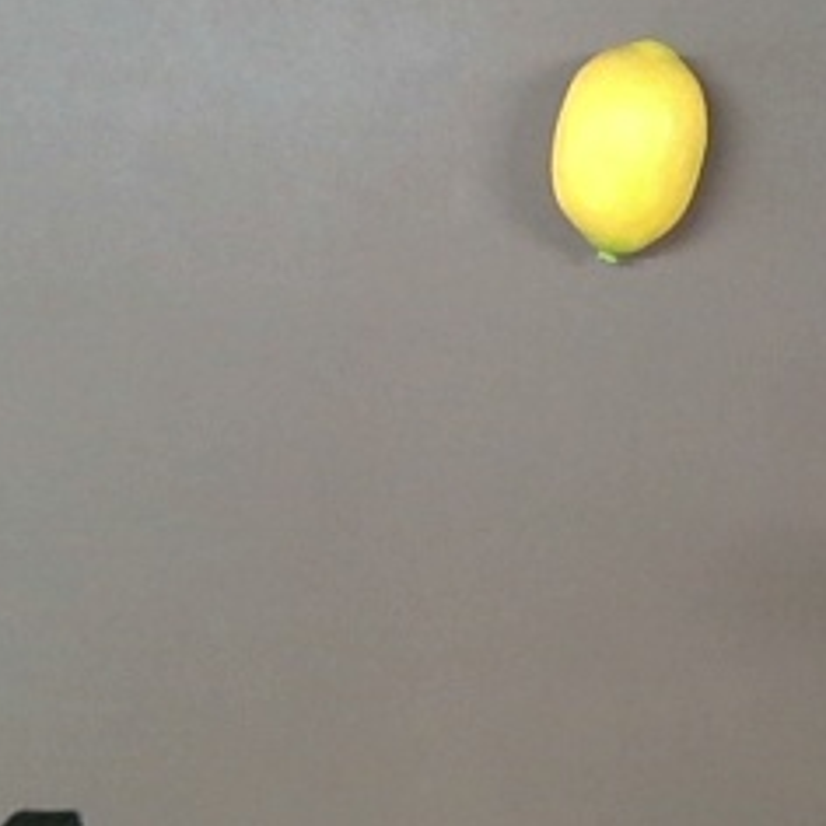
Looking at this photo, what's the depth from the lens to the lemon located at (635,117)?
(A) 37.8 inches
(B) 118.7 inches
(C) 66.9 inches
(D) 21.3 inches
(D)
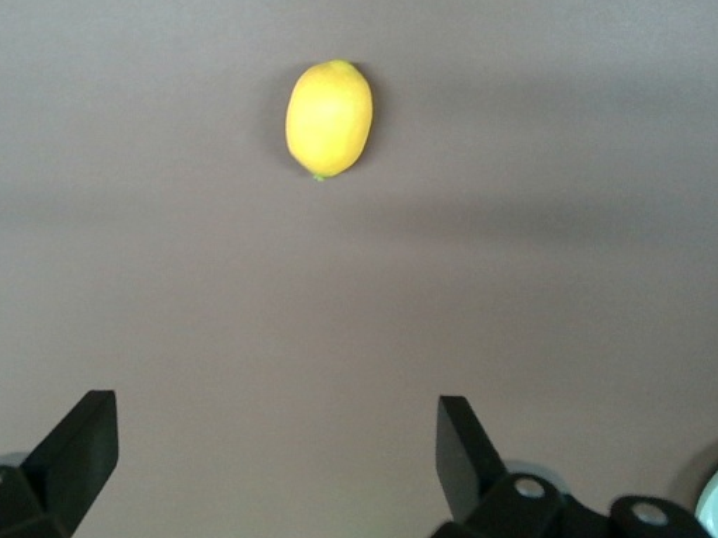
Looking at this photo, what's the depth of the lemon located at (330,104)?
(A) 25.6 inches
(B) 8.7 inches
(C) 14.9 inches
(C)
